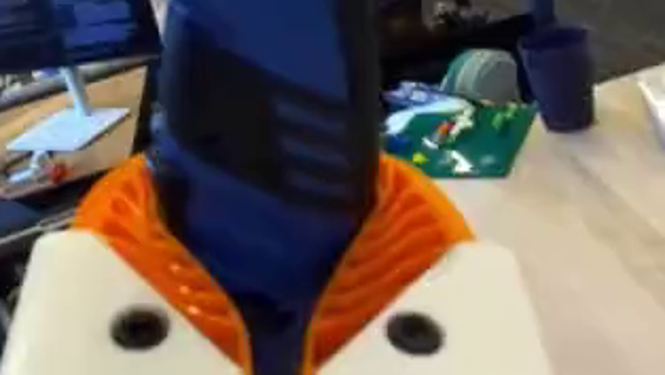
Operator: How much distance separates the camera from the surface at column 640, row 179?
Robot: approximately 2.5 feet
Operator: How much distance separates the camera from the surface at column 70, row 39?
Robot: approximately 5.0 feet
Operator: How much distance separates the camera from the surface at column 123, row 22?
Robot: approximately 4.8 feet
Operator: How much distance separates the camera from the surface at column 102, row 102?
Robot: approximately 5.7 feet
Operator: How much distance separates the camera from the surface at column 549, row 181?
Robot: approximately 2.6 feet
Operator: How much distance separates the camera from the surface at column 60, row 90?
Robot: approximately 6.3 feet
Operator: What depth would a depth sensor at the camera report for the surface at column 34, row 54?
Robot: approximately 5.0 feet
